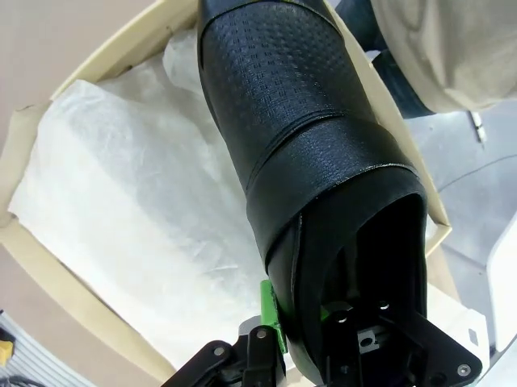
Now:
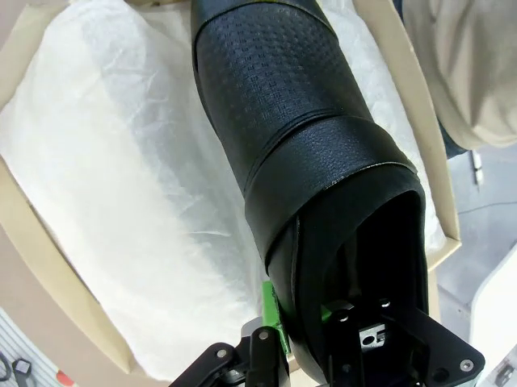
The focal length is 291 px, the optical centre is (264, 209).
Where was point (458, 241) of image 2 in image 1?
[448, 226]
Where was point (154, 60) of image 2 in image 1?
[140, 137]
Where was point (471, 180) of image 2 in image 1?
[474, 138]
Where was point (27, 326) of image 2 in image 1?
[78, 366]
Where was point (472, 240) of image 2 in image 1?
[485, 197]
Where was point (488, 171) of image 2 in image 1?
[489, 127]
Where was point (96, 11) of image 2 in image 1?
[77, 106]
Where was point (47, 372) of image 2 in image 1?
out of view
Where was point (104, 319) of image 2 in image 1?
[148, 347]
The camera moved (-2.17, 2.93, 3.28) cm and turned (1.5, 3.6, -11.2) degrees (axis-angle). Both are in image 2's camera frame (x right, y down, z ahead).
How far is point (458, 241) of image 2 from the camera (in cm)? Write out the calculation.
In image 1: (448, 226)
Lens distortion: too large to triangulate
Depth ≈ 24.4 cm
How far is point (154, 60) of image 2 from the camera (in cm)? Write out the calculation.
In image 1: (140, 137)
Lens distortion: too large to triangulate
Depth ≈ 16.0 cm
